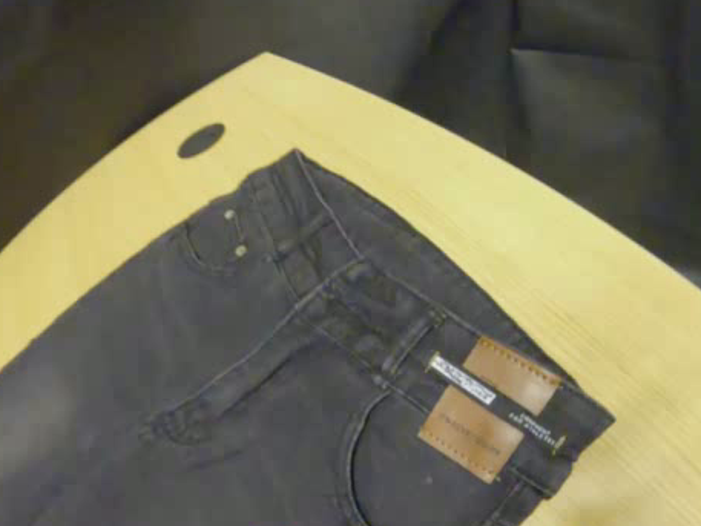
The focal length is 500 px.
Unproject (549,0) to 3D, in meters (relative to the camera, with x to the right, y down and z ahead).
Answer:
(0.278, -0.481, 0.618)

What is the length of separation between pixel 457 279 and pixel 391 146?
0.16m

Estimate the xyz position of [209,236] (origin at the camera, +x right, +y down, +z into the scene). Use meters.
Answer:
(-0.111, -0.026, 0.378)

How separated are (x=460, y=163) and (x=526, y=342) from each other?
16.9cm

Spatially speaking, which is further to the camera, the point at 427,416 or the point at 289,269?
the point at 289,269

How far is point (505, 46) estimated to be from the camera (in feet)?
2.41

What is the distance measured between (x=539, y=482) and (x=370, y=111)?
0.37 meters

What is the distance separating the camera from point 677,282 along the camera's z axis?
0.805 ft

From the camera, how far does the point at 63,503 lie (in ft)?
0.91

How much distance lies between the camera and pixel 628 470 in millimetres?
194

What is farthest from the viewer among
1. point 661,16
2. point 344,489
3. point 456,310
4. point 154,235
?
point 661,16

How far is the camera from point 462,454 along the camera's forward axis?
22.5 centimetres

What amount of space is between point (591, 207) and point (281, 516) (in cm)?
93.6

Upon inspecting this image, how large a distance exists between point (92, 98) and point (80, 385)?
398 mm

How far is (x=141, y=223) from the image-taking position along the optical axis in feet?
1.50

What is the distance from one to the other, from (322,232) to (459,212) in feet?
0.31

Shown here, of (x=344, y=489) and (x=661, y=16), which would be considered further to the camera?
(x=661, y=16)

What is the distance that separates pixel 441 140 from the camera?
37.7 cm

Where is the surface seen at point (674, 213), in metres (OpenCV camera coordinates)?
(0.624, -0.140, 0.818)

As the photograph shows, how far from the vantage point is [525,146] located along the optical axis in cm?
90.8

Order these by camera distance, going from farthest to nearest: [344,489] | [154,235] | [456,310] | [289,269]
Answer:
1. [154,235]
2. [289,269]
3. [456,310]
4. [344,489]

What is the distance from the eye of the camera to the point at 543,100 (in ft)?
2.61
